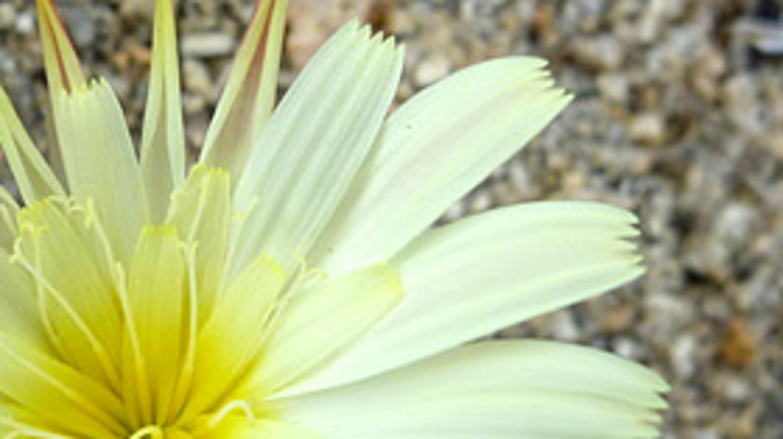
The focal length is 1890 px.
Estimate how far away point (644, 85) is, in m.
0.099
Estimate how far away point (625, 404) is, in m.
0.067
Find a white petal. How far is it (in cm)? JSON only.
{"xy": [493, 404], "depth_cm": 6.7}
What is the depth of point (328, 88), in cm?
7.0
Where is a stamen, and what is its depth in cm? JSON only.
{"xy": [135, 350], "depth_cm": 7.3}
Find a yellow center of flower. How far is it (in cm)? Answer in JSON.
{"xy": [130, 381], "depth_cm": 7.5}
